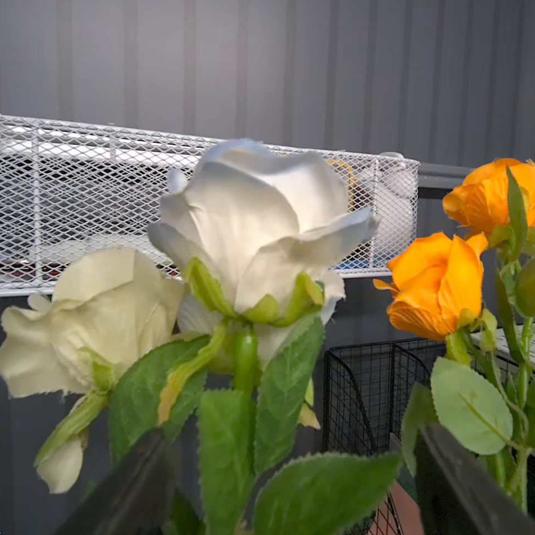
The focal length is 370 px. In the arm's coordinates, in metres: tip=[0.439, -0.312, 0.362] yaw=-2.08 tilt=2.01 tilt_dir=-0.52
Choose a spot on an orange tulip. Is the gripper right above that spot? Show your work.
Orange tulip: pixel (435, 287)
Spot straight below the gripper: (291, 530)
Gap right in the picture: about 0.086 m
Gap up in the picture: about 0.120 m
Picture right, in the arm's axes = (cos(yaw), sin(yaw)) = (cos(-2.08), sin(-2.08)) = (-0.487, -0.873)
Picture up, in the arm's axes = (-sin(yaw), cos(yaw)) = (0.873, -0.487)
Move = gap right * picture right + gap up * picture up = 0.086 * (-0.487, -0.873) + 0.120 * (0.873, -0.487) = (0.063, -0.134) m
Target = tip + move = (0.439, -0.312) + (0.063, -0.134) = (0.502, -0.446) m
Distance to move = sqrt(0.063^2 + (-0.134)^2) = 0.148 m
Lined up (within 0.02 m)? 0.148 >= 0.02, so no
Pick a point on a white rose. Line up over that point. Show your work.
White rose: pixel (108, 315)
Spot straight below the gripper: (291, 530)
Gap right in the picture: about -0.074 m
Gap up in the picture: about 0.056 m
Picture right, in the arm's axes = (cos(yaw), sin(yaw)) = (cos(-2.08), sin(-2.08)) = (-0.487, -0.873)
Picture up, in the arm's axes = (-sin(yaw), cos(yaw)) = (0.873, -0.487)
Move = gap right * picture right + gap up * picture up = -0.074 * (-0.487, -0.873) + 0.056 * (0.873, -0.487) = (0.085, 0.037) m
Target = tip + move = (0.439, -0.312) + (0.085, 0.037) = (0.524, -0.275) m
Distance to move = sqrt(0.085^2 + 0.037^2) = 0.093 m
Already lined up (within 0.02 m)? 0.093 >= 0.02, so no
